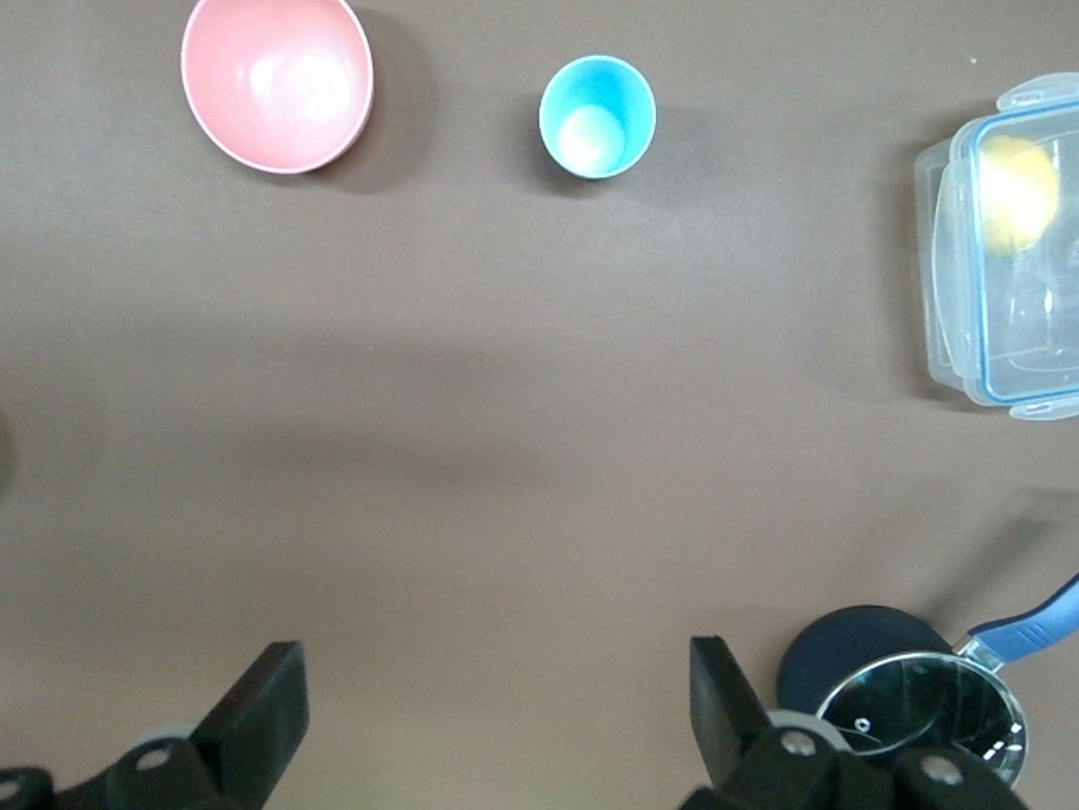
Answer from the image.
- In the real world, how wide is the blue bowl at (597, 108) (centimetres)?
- 8.1 cm
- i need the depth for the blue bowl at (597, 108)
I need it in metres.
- 0.492 m
